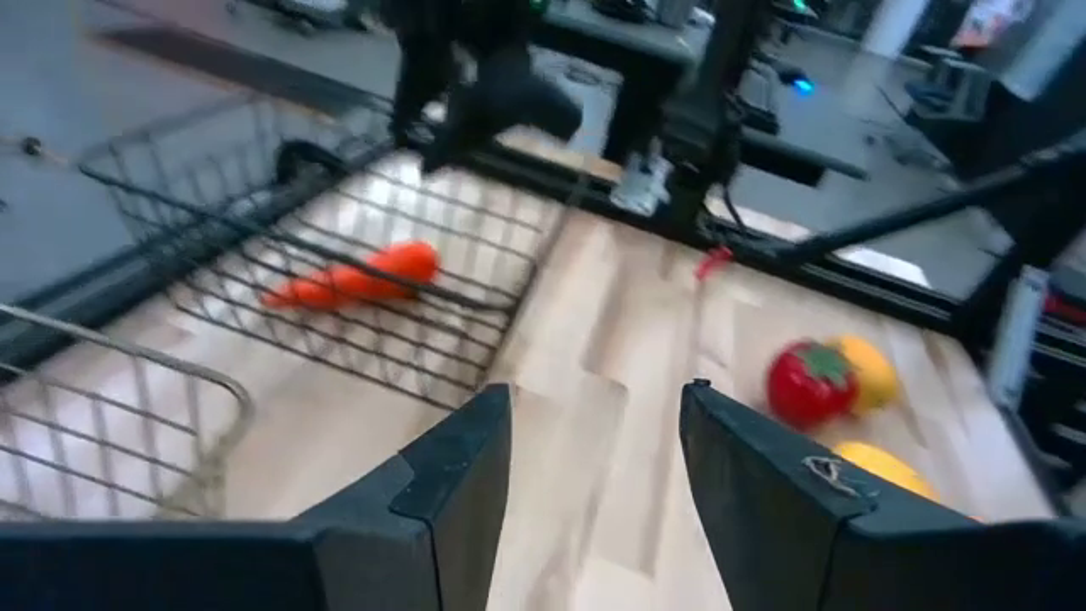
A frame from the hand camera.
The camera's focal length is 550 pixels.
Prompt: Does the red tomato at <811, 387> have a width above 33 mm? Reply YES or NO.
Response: YES

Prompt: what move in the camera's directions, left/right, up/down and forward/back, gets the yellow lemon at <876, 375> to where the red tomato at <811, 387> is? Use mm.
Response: 70 mm left, 6 mm down, 30 mm back

